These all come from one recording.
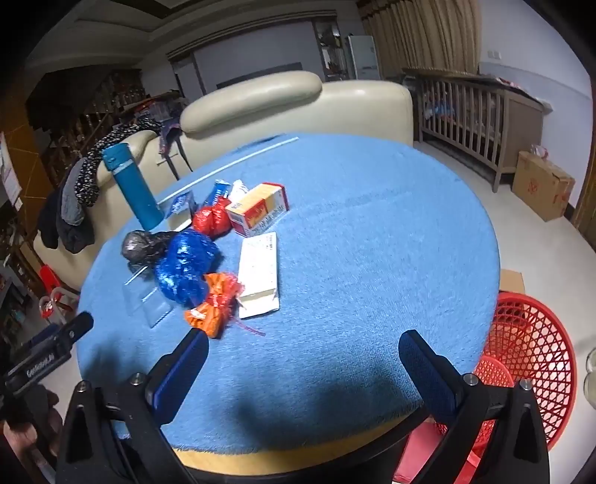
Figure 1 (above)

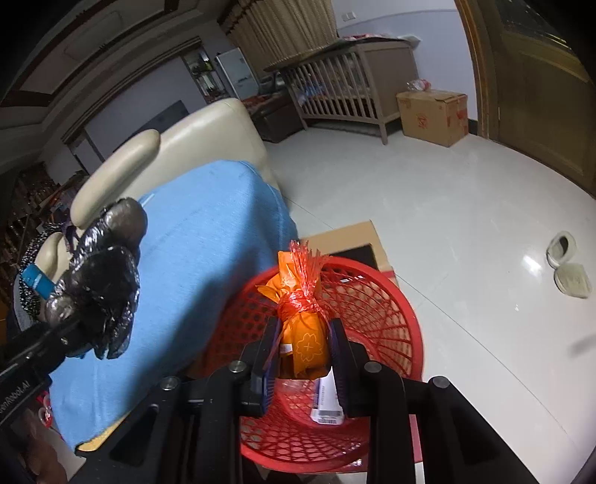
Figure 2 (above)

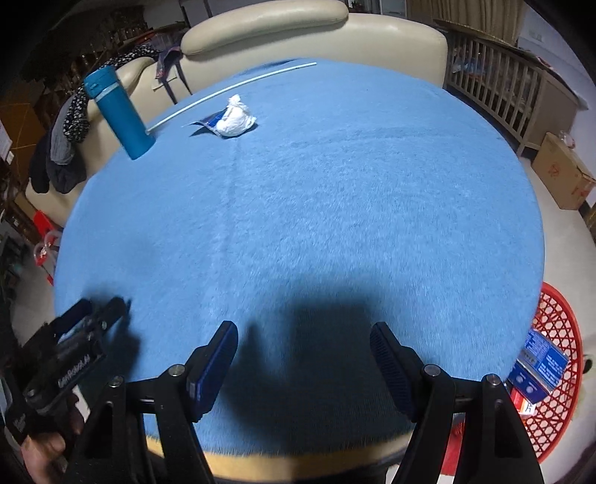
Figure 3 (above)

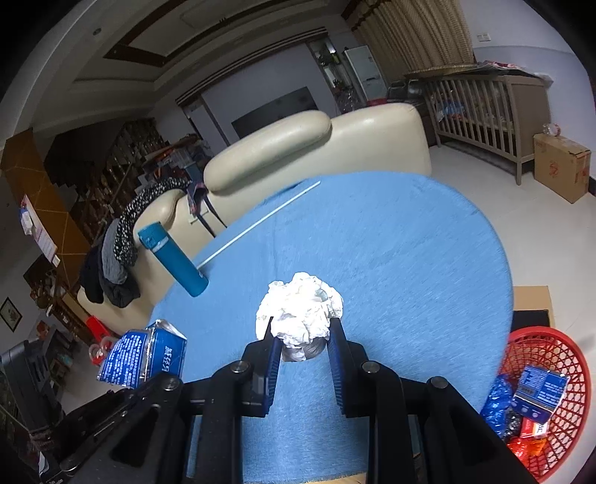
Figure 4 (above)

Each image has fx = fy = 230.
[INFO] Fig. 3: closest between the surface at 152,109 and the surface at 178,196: surface at 178,196
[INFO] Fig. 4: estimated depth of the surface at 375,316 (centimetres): 30.1
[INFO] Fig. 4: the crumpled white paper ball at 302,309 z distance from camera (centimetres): 12.0
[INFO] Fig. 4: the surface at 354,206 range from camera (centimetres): 54.9
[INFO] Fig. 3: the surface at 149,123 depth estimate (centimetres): 46.6
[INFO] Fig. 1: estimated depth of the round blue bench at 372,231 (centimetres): 28.8
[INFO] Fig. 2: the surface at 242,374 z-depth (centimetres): 7.4
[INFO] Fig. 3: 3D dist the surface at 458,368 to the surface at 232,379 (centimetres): 15.3
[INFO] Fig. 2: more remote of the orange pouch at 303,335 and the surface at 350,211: surface at 350,211
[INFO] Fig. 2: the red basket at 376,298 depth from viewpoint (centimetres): 24.8
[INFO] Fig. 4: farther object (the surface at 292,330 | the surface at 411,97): surface at 411,97
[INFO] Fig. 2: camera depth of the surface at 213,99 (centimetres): 347.6
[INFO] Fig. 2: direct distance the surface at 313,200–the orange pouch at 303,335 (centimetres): 135.8
